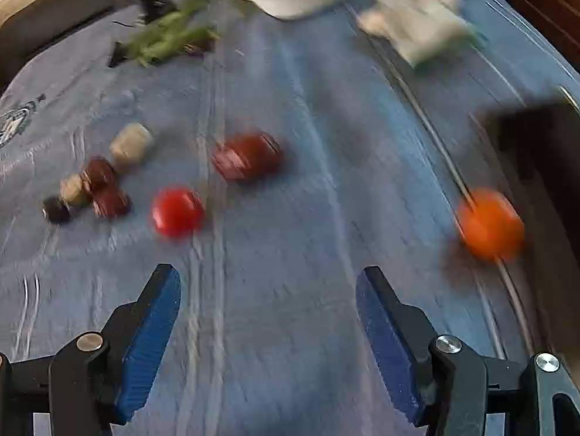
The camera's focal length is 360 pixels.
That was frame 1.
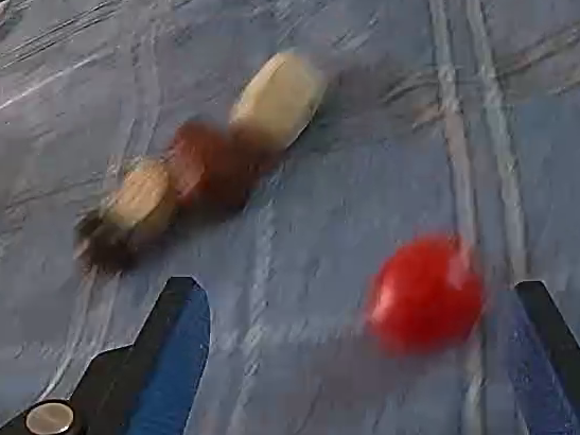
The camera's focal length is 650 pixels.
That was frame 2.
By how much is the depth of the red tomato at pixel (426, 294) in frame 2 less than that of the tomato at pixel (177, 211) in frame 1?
4.6 cm
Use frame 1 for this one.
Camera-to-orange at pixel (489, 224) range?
13.8 cm
